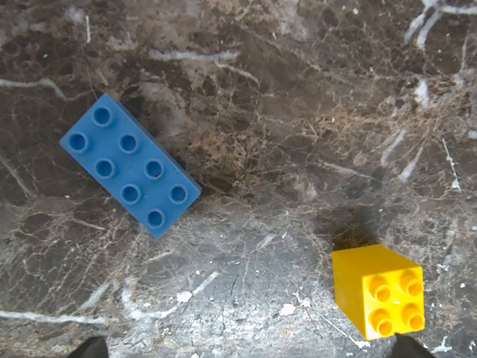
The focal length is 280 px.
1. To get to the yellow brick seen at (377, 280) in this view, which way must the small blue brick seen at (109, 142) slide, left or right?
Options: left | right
right
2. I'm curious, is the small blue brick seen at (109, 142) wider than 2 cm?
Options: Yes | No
Yes
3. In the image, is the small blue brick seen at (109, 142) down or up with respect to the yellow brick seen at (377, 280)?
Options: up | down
up
